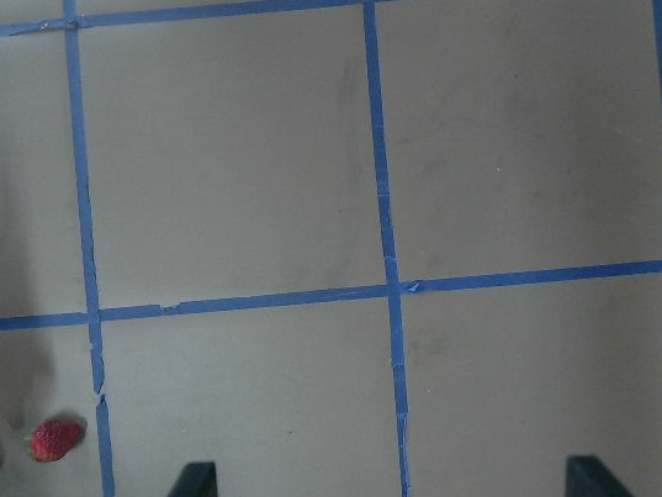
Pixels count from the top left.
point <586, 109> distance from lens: 459 mm
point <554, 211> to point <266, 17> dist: 278 mm
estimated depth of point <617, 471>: 455 mm
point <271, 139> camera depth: 464 mm
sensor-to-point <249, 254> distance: 463 mm
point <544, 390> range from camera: 457 mm
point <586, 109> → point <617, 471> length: 295 mm
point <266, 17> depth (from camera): 466 mm
